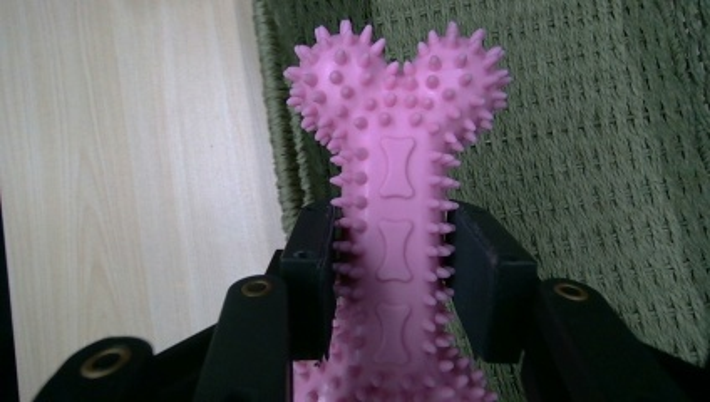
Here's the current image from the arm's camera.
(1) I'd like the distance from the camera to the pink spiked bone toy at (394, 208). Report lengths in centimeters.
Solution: Its depth is about 7.8 centimeters.
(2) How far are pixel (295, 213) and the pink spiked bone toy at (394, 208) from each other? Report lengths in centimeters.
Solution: Roughly 6.2 centimeters in a straight line.
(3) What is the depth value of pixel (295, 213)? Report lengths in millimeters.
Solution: It's 133 millimeters away.
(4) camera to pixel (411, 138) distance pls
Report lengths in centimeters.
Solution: The camera is 7.8 centimeters from pixel (411, 138).
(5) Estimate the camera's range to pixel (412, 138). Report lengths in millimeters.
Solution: Depth: 78 millimeters.
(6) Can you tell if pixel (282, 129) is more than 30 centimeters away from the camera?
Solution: No.
